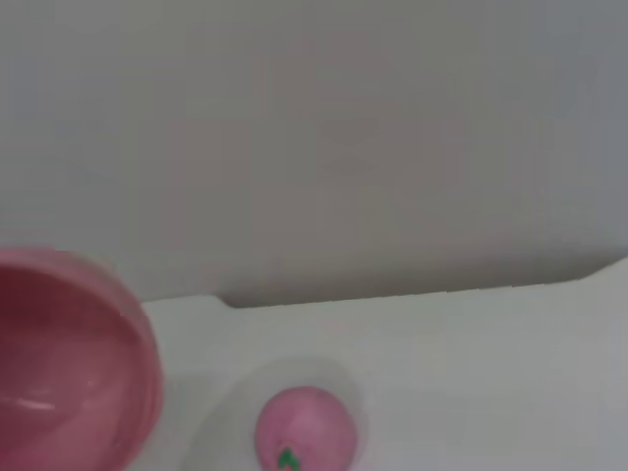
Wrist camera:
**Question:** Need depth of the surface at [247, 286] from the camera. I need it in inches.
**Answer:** About 24.2 inches from the camera.

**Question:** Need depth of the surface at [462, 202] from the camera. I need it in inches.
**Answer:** About 17.7 inches from the camera.

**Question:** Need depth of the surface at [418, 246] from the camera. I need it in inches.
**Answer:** About 19.5 inches from the camera.

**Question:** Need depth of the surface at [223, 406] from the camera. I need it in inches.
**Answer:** About 19.8 inches from the camera.

